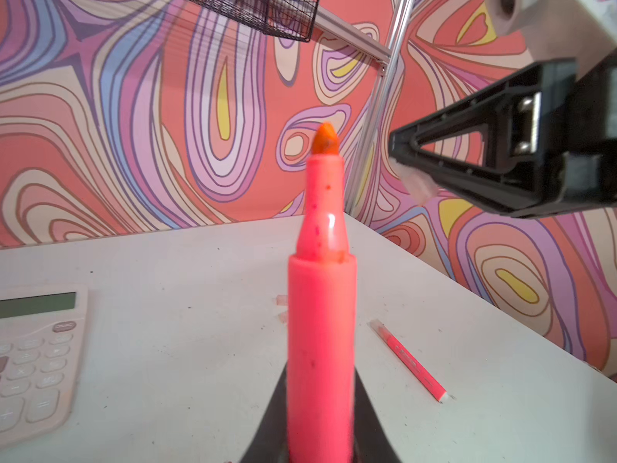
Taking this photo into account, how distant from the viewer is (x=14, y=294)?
29.0 cm

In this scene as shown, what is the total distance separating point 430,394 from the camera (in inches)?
13.37

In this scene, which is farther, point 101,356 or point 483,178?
point 101,356

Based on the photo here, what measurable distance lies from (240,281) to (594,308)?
2.217 ft

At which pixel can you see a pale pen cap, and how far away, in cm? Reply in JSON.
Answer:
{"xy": [417, 185], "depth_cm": 15.9}

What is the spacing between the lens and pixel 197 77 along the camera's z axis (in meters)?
0.500

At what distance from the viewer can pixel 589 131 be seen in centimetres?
10.2

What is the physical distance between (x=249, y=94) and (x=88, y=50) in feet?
0.873

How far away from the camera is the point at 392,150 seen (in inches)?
6.21

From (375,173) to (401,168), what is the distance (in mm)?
708

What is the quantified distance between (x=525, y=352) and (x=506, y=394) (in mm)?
133

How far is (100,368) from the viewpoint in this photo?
0.284m

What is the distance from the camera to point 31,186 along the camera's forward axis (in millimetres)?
422

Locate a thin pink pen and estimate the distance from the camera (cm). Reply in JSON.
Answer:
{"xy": [410, 361], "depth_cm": 36.7}

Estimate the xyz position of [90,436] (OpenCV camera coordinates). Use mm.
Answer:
(-188, 166, 234)

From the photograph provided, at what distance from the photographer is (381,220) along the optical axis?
0.836 meters

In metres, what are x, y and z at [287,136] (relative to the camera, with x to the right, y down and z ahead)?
(-0.053, -0.231, 0.673)

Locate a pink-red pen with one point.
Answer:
(321, 313)

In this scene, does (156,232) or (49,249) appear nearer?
(49,249)

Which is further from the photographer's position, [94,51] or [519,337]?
[519,337]
